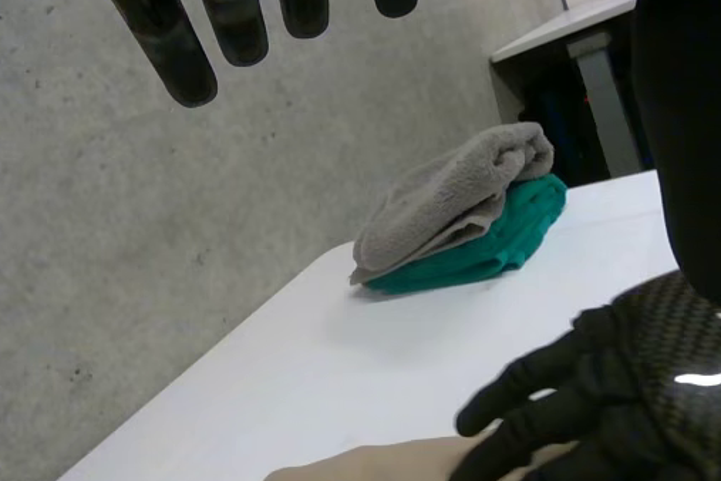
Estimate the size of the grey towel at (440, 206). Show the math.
True size ≈ 24.5 cm
Opposite edges: (354, 254), (551, 145)
Size in pixels = √((551 - 354)² + (254 - 145)²) = 225 px
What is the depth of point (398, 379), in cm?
46.1
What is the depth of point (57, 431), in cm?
56.6
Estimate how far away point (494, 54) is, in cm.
172.2
